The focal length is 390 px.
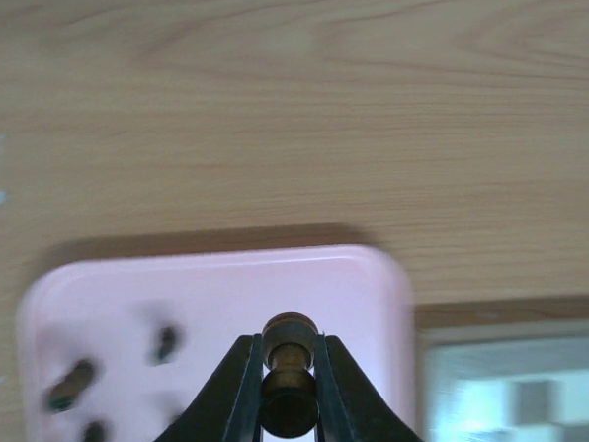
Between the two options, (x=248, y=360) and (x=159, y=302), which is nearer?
(x=248, y=360)

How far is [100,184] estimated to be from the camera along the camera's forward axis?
0.223m

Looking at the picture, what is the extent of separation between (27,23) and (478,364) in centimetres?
32.9

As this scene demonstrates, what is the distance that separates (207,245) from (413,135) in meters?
0.146

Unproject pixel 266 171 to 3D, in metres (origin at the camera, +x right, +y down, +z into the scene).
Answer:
(-0.017, -0.030, 0.234)

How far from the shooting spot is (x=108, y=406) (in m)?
0.229

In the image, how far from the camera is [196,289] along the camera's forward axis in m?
0.232

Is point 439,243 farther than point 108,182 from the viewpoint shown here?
Yes

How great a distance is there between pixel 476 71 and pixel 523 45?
0.118ft

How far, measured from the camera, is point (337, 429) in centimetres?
5.7

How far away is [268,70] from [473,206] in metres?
0.156

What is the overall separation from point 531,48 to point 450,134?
0.256ft

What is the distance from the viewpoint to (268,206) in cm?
23.6

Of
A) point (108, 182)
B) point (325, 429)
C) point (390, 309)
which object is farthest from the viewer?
point (390, 309)

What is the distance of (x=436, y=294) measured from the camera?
25.4cm

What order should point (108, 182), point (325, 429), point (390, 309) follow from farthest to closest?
point (390, 309)
point (108, 182)
point (325, 429)

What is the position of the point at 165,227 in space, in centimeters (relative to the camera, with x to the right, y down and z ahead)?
(-7.7, 0.4, 22.9)

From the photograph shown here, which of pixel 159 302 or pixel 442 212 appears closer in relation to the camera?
pixel 159 302

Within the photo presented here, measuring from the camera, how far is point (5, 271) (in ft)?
0.720

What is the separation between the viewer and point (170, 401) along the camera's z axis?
0.769ft

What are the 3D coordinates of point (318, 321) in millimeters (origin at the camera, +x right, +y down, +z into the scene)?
(15, 63, 243)

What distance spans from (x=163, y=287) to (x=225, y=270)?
0.038 meters

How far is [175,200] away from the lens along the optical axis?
0.229 metres
